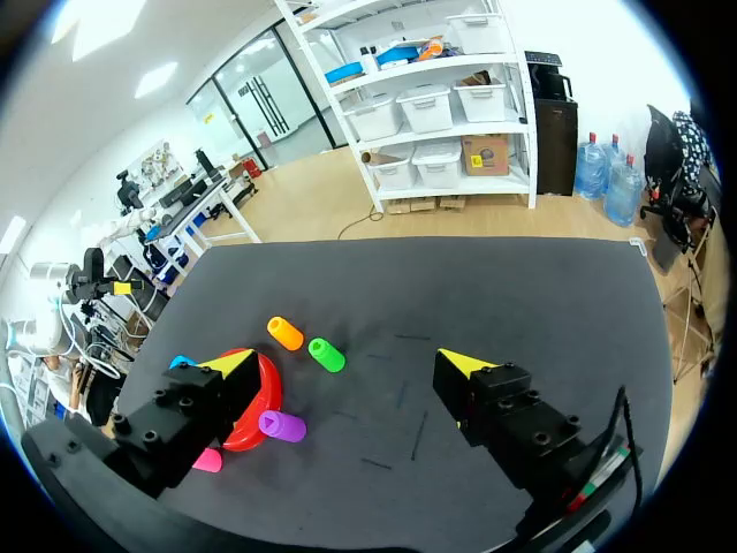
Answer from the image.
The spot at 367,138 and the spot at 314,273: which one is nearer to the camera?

The spot at 314,273.

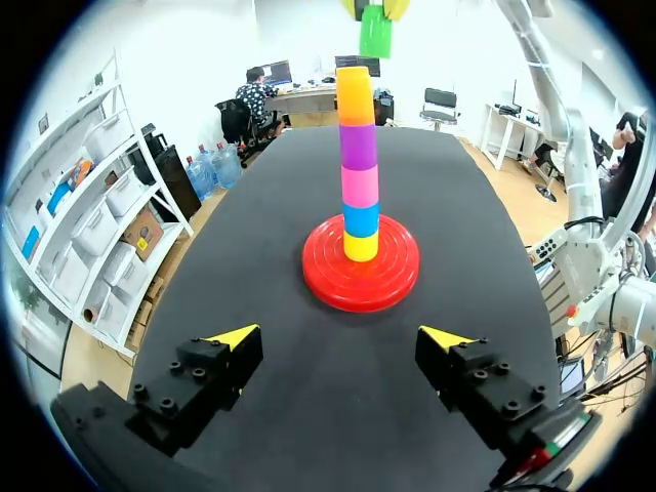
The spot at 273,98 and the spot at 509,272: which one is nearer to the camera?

The spot at 509,272.

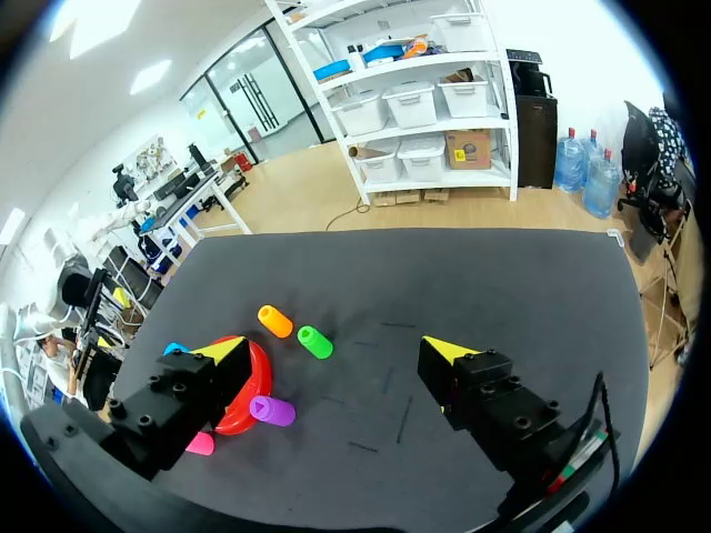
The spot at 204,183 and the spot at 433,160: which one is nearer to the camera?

The spot at 433,160.

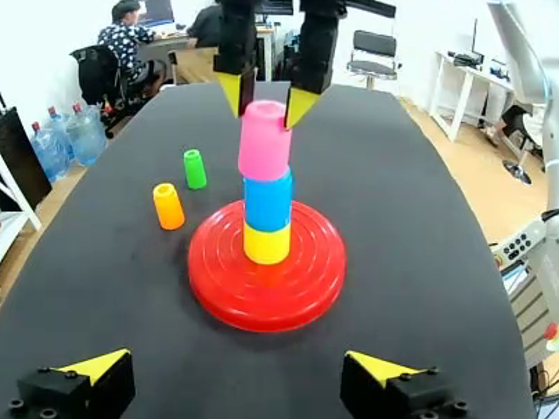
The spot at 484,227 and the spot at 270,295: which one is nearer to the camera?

The spot at 270,295.

